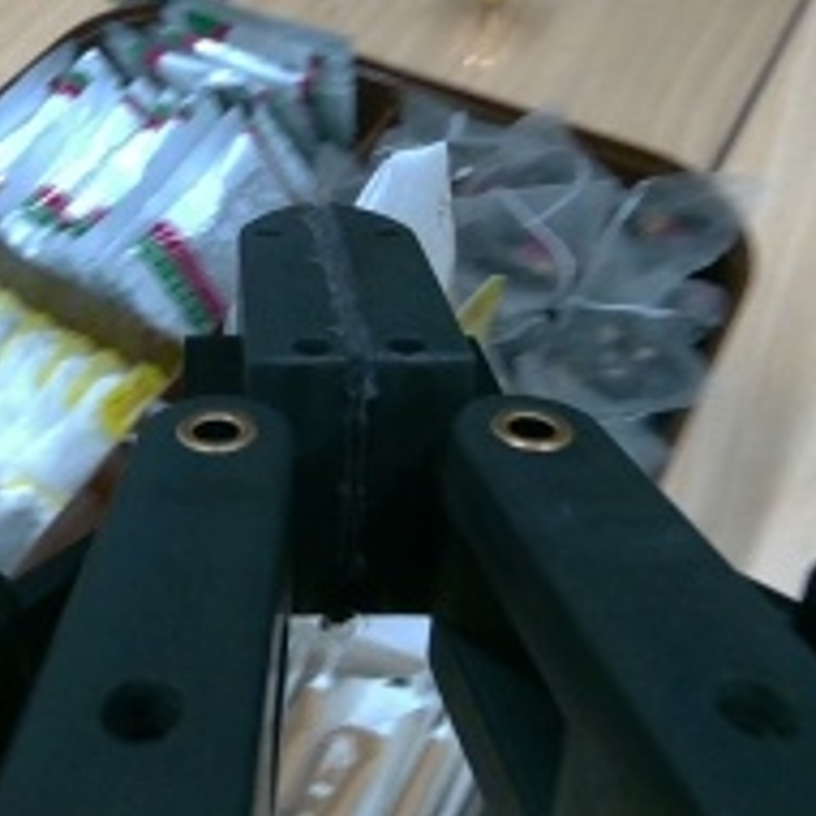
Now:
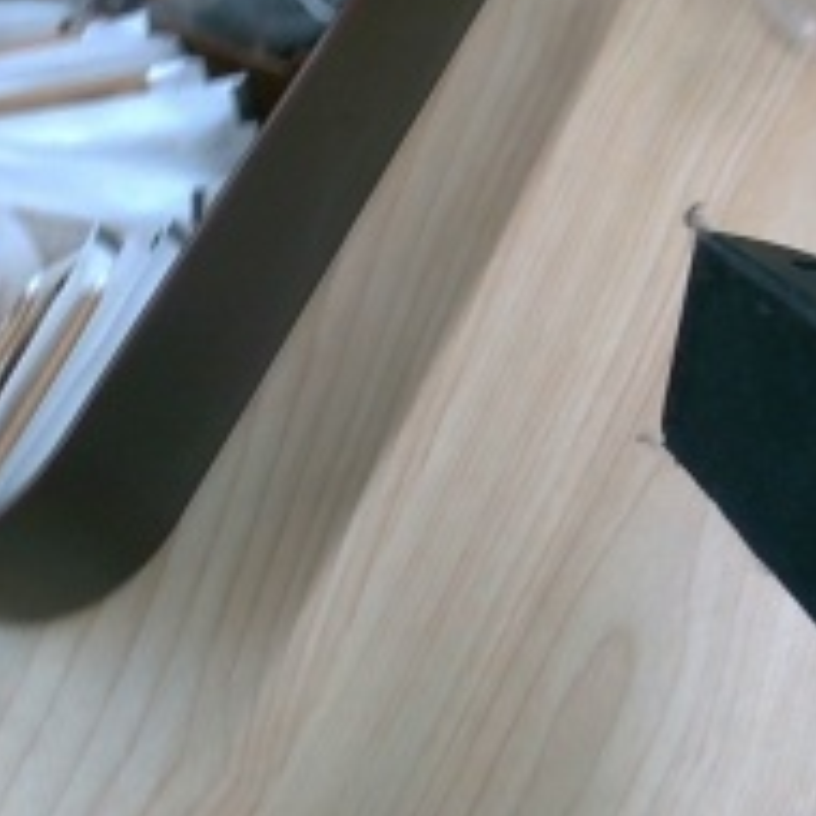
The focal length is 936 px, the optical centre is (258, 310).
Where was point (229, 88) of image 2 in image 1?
hidden
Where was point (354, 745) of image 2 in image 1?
out of view
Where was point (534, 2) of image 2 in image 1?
[711, 448]
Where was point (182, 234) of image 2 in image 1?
hidden
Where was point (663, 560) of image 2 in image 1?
out of view
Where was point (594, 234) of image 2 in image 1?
hidden
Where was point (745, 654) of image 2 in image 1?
out of view
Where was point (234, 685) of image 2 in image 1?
out of view
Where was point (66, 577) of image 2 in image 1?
out of view
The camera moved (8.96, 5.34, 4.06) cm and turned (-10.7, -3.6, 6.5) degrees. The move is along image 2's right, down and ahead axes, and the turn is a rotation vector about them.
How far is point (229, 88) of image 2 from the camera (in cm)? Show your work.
In image 1: hidden, so can't triangulate
Depth by eye ≈ 18.7 cm
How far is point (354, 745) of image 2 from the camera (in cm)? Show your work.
In image 1: out of view, so can't triangulate
Depth by eye ≈ 18.1 cm
